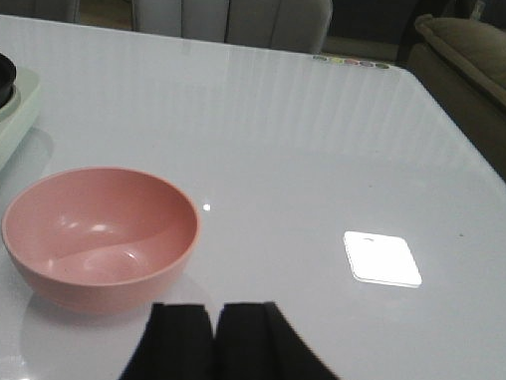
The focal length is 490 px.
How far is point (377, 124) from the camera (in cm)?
67.5
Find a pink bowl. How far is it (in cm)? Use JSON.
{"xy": [101, 239], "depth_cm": 39.3}
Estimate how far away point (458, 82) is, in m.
1.398
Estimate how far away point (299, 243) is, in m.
0.443
